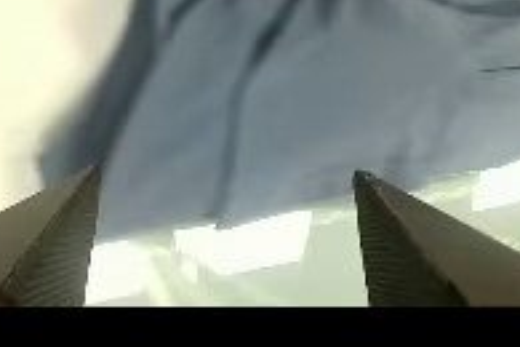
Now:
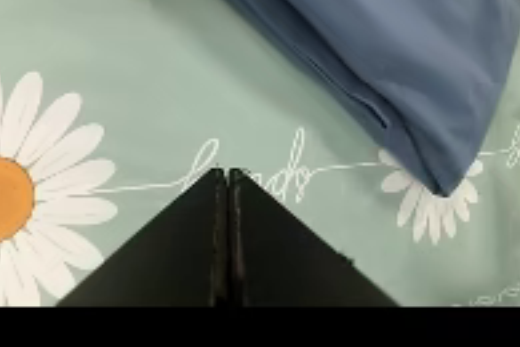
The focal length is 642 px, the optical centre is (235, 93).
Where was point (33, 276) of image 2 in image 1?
out of view
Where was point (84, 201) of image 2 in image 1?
out of view
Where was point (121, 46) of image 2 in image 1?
[290, 284]
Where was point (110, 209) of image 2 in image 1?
out of view
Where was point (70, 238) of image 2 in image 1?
out of view
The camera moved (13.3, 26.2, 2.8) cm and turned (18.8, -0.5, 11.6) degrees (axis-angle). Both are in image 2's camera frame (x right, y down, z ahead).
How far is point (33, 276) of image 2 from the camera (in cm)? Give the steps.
Match in image 1: out of view, so can't triangulate
Estimated depth ~ 29.1 cm
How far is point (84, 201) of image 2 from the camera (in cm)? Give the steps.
Match in image 1: out of view, so can't triangulate
Estimated depth ~ 30.7 cm
